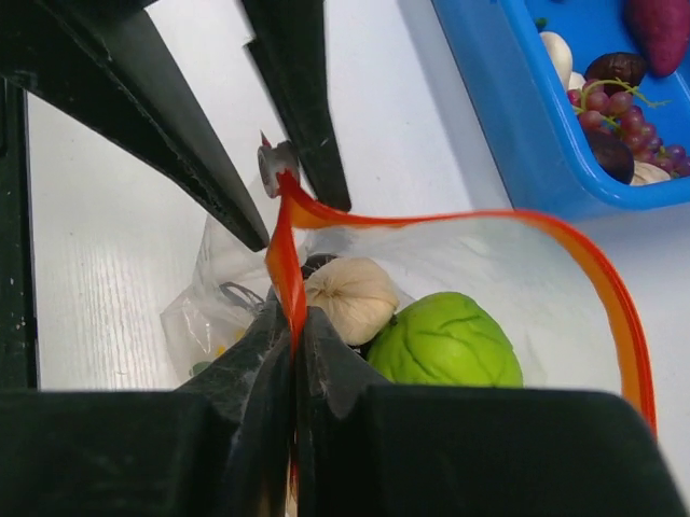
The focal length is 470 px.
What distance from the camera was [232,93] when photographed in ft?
1.408

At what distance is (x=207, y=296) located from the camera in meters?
0.353

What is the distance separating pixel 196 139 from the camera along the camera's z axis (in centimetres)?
11.0

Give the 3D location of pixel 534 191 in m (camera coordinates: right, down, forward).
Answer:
(0.157, -0.057, 0.405)

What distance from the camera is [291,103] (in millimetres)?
105

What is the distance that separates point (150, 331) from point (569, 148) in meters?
0.331

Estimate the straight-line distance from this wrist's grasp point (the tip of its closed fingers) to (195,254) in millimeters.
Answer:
252

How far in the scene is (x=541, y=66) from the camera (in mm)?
339

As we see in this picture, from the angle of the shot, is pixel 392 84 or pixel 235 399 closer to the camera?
pixel 235 399

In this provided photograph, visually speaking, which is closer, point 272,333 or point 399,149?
point 272,333

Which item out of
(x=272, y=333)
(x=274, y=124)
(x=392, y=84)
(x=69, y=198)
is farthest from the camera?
(x=392, y=84)

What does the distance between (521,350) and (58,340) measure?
0.372 metres

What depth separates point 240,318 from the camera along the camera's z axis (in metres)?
0.346

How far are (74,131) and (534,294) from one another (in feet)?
1.409

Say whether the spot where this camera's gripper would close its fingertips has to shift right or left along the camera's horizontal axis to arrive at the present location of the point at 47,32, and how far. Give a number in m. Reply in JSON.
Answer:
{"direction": "left", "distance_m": 0.035}

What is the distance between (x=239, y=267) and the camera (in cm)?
34.2

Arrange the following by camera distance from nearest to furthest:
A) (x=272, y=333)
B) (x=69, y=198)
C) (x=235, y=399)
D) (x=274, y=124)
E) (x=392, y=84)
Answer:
(x=235, y=399) → (x=272, y=333) → (x=69, y=198) → (x=274, y=124) → (x=392, y=84)

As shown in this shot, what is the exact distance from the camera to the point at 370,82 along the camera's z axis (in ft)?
1.511

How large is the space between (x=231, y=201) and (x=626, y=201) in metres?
0.290

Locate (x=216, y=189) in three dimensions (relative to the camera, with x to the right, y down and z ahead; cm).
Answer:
(-3.3, -1.7, 11.4)

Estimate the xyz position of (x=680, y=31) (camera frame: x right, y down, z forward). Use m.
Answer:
(0.336, -0.229, 0.497)

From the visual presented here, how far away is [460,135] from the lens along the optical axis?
1.508ft

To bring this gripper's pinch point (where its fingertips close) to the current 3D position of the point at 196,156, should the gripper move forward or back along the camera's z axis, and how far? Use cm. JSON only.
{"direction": "back", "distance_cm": 4.2}

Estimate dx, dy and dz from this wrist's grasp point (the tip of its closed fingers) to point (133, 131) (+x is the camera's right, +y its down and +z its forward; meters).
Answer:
(-0.029, -0.045, -0.053)

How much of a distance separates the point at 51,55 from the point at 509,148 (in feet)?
1.320

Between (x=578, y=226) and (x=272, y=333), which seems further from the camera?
(x=578, y=226)

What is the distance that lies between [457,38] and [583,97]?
0.130 m
